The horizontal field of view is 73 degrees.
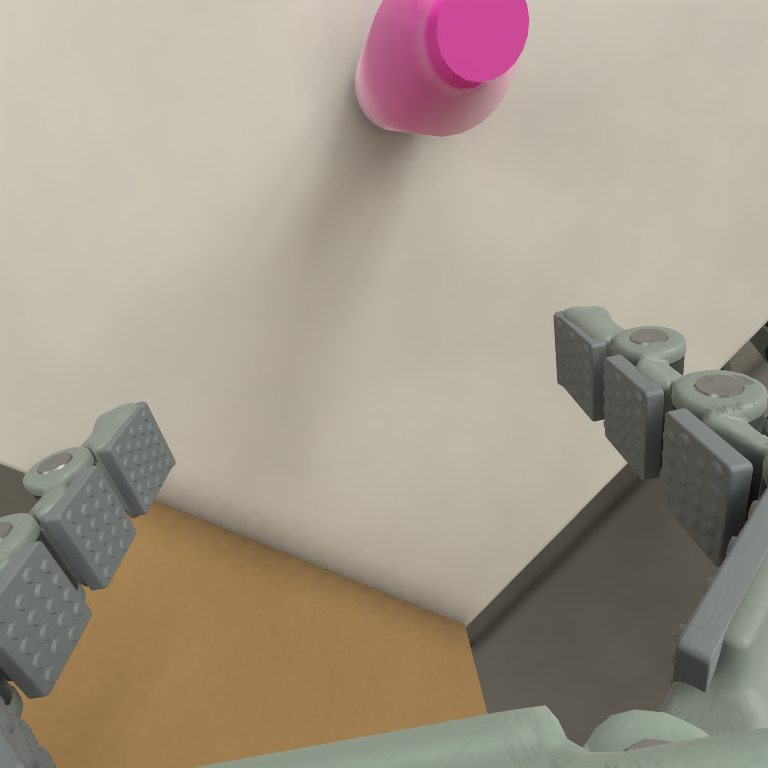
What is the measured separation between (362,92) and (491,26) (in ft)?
0.427

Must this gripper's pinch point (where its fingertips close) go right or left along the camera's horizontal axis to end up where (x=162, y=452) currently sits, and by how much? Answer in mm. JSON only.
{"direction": "left", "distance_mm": 56}

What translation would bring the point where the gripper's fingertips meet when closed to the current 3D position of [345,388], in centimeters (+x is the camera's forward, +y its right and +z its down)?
(23.3, -2.0, 0.2)

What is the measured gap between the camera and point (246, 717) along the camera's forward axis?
12.46 inches

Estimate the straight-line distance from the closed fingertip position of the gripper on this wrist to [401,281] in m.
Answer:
0.213

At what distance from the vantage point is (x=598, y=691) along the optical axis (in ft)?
4.038

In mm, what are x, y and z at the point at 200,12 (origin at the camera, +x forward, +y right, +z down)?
(274, -98, -198)

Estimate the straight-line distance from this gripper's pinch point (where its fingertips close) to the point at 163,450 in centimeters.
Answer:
5.8

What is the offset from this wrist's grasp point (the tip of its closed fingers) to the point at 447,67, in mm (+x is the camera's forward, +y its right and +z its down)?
(-24, 24, -79)

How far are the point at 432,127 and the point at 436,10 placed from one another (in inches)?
1.83

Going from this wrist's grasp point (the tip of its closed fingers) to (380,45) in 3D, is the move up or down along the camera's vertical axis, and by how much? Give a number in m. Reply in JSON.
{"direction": "up", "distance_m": 0.105}

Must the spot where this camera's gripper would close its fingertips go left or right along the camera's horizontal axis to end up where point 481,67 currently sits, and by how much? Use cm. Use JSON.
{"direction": "right", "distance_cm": 3.2}

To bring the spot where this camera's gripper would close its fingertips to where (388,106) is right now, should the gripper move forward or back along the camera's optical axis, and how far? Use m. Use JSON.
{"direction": "forward", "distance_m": 0.019}

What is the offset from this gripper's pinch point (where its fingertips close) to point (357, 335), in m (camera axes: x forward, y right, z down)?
(0.215, -0.010, -0.036)

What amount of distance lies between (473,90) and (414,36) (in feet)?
0.072

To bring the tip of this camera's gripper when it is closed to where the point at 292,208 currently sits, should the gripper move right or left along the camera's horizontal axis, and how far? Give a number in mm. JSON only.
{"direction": "left", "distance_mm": 49}

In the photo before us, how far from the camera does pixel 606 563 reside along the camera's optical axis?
54.36 inches

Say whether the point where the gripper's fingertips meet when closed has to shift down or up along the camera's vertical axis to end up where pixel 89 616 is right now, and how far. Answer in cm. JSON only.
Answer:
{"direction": "down", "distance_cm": 4.7}

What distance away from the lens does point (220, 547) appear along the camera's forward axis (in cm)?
41.1

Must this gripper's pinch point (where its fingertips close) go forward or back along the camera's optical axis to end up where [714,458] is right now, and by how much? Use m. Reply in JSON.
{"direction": "back", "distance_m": 0.068}
